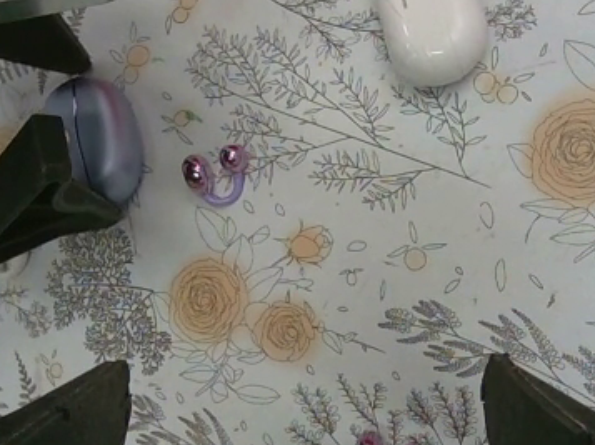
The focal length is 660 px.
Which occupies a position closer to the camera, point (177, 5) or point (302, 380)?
point (302, 380)

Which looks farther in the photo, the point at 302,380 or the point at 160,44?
the point at 160,44

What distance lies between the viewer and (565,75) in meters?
0.262

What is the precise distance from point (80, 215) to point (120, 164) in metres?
0.037

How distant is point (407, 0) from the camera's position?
26.4 centimetres

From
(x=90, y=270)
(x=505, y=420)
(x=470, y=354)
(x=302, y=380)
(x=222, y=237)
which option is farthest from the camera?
(x=90, y=270)

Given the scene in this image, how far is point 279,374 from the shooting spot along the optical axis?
28.4 centimetres

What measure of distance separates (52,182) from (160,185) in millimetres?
113

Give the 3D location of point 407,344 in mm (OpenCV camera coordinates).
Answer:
(45, 50, 266)

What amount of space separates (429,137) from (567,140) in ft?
0.179

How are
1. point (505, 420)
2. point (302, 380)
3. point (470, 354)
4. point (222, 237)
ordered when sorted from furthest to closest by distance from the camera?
point (222, 237), point (302, 380), point (470, 354), point (505, 420)

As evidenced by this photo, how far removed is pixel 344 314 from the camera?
278mm

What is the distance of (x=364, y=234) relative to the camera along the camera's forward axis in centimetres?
28.0

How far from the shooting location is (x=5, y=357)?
0.337 metres

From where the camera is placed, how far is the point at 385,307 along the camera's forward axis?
272 millimetres

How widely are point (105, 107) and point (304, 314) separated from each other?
132 mm

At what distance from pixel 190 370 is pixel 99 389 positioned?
0.577ft

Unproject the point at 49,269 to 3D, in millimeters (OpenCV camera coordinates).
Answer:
(-127, 24, 336)

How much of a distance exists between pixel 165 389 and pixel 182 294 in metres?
0.045

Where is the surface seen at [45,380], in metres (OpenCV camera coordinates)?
(-0.127, 0.080, 0.327)

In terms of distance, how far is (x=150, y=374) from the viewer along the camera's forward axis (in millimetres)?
306

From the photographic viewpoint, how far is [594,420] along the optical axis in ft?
0.335

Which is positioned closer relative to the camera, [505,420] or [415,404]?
[505,420]
